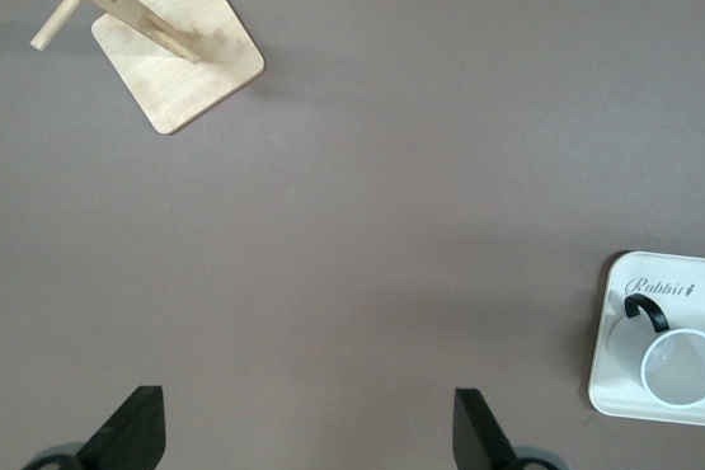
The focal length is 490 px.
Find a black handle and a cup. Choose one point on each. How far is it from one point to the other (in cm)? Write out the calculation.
Black handle: at (633, 302), depth ≈ 60.0 cm
Cup: at (678, 363), depth ≈ 60.0 cm
Offset across the image ≈ 9.5 cm
Depth offset = 60.0 - 60.0 = 0.0 cm
Distance = √(offset across the image² + depth offset²) = √(9.5² + 0.0²) = 9.5 cm
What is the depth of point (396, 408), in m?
0.66
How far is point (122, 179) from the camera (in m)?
0.63
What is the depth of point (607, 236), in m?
0.62
